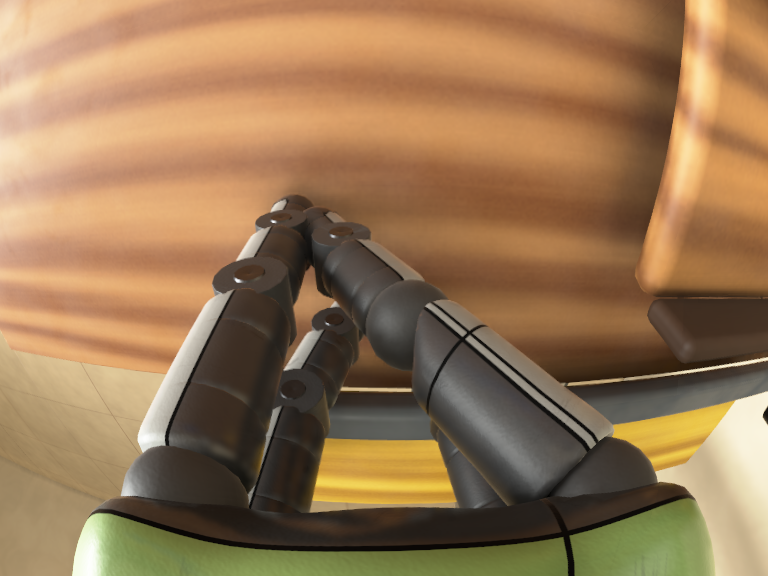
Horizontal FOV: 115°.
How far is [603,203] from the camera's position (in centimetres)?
13.8

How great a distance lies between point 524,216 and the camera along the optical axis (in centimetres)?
14.3

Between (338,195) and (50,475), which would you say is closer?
(338,195)

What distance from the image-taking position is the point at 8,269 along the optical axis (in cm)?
15.7

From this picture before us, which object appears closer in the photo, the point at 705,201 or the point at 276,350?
the point at 276,350

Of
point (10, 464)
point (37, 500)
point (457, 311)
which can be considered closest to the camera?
point (457, 311)

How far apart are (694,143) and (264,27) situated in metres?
0.14

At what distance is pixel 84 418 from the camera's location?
160.2cm

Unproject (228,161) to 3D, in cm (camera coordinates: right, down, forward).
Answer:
(-5.9, -4.8, 13.2)

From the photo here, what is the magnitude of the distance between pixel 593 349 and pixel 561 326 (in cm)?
3.0

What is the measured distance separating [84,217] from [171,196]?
56 millimetres

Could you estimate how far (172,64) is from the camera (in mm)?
110

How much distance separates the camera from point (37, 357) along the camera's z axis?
135.9 cm

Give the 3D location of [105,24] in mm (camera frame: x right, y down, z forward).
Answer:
(-110, -104, 96)

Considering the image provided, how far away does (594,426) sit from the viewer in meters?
0.04

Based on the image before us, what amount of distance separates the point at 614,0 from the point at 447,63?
7.2cm

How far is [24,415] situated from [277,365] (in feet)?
10.18

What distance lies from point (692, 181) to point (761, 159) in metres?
0.04

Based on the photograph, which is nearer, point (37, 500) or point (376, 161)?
point (376, 161)

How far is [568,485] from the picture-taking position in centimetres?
4.1

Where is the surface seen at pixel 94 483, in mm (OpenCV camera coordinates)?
(-2295, 1550, 2127)

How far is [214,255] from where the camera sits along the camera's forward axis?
154 mm

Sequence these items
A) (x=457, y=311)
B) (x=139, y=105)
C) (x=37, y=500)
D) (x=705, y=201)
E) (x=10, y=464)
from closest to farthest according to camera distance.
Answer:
(x=457, y=311)
(x=705, y=201)
(x=139, y=105)
(x=37, y=500)
(x=10, y=464)
